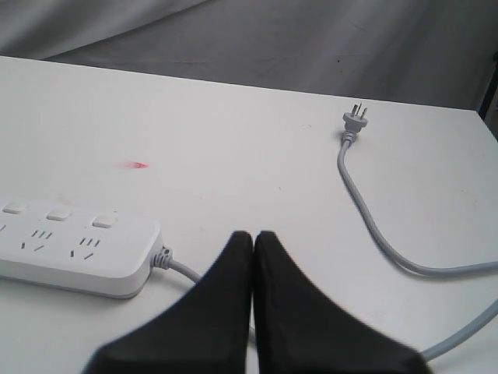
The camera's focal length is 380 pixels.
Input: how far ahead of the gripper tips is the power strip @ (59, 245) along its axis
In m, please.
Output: 0.164
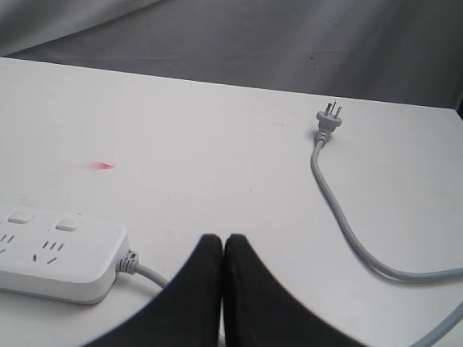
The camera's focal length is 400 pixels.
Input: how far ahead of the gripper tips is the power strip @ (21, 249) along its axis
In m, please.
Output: 0.165
